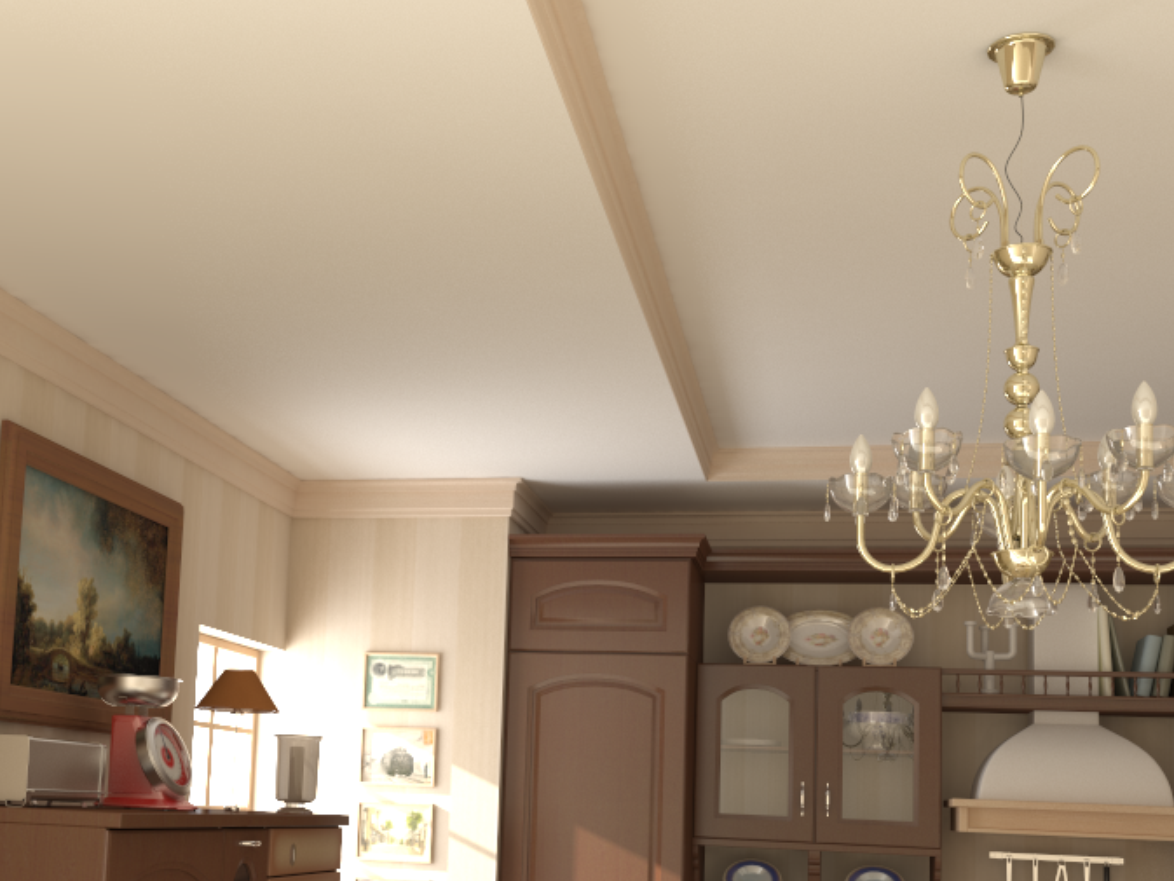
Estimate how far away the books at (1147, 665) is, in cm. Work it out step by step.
Endpoints: (1150, 634), (1138, 696)
Actual size ≈ 21.0 cm
Apparent size = √((1150 - 1138)² + (696 - 634)²) = 63 px
Focal length ≈ 1550 px
Depth = focal length × actual size / apparent size = 1550 × 21.0 / 63 = 516.7 cm
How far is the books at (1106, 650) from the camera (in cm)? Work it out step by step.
Endpoints: (1104, 607), (1106, 696)
Actual size ≈ 30.0 cm
Apparent size = √((1106 - 1104)² + (696 - 607)²) = 89 px
Depth = focal length × actual size / apparent size = 1550 × 30.0 / 89 = 522.5 cm
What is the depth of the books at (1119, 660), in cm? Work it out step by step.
Endpoints: (1113, 617), (1125, 696)
Actual size ≈ 26.9 cm
Apparent size = √((1125 - 1113)² + (696 - 617)²) = 80 px
Depth = focal length × actual size / apparent size = 1550 × 26.9 / 80 = 521.2 cm
